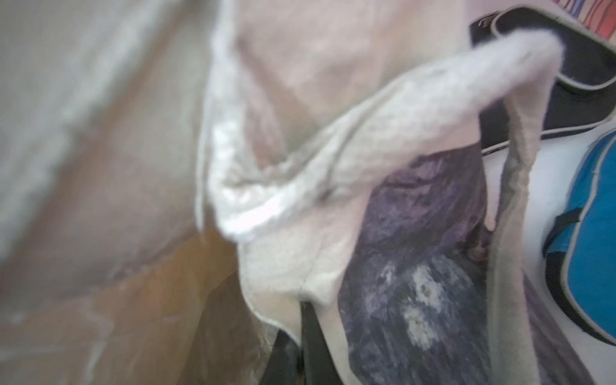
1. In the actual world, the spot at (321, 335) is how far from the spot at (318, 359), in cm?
0.9 cm
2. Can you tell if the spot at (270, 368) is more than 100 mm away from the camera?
no
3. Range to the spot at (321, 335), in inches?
2.9 in
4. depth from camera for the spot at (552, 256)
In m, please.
0.226 m
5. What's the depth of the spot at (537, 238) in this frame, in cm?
24.9 cm
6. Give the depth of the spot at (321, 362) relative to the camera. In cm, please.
6.2 cm
